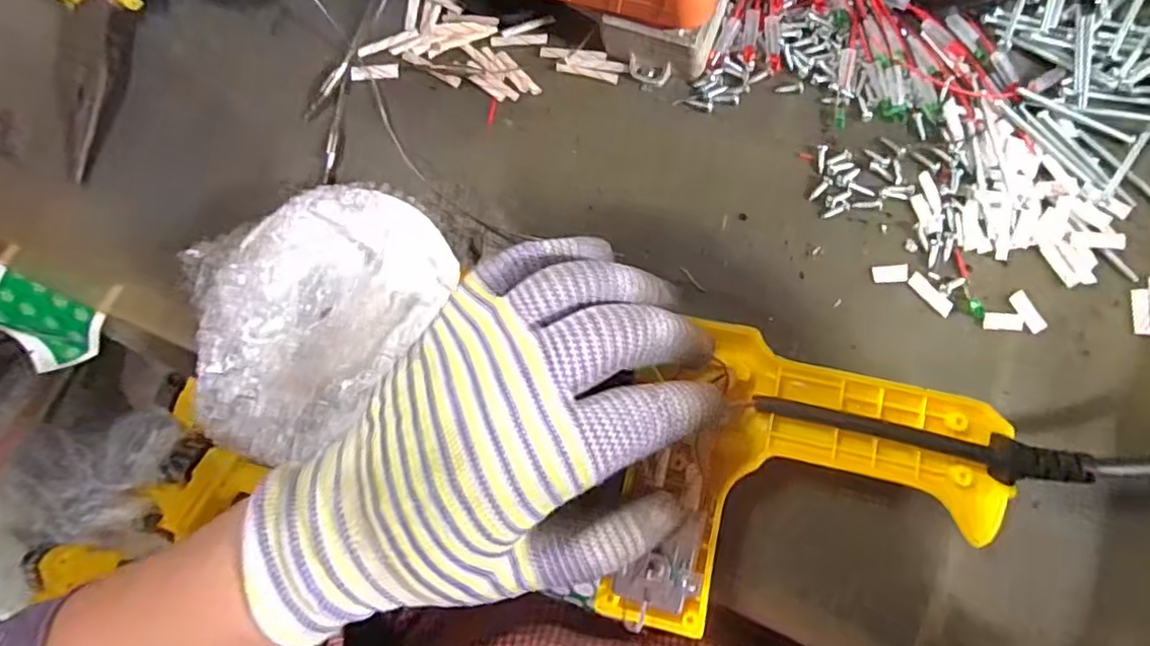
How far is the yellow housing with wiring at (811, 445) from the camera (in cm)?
24.4
